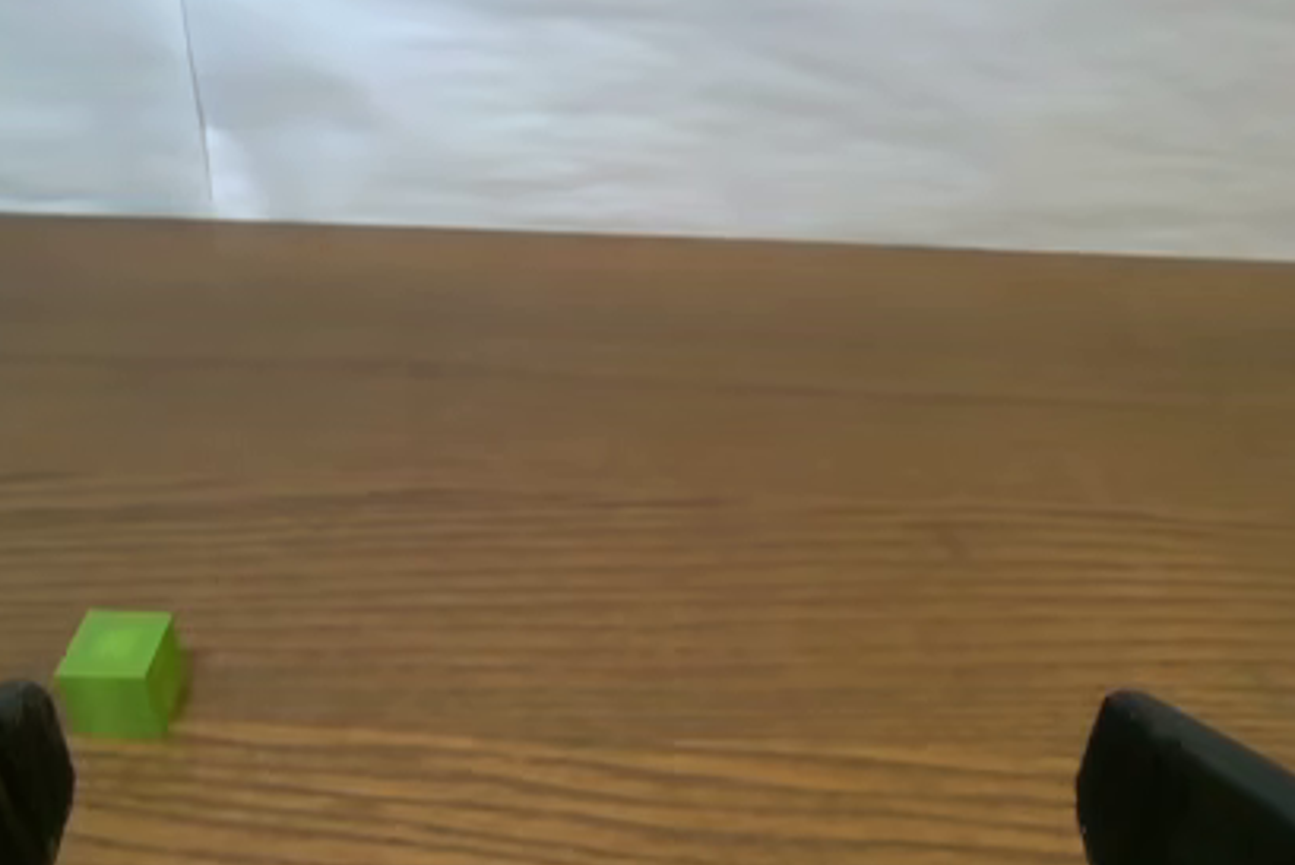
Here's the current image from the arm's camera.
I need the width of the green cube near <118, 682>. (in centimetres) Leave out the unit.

3.6

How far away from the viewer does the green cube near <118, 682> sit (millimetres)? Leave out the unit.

295

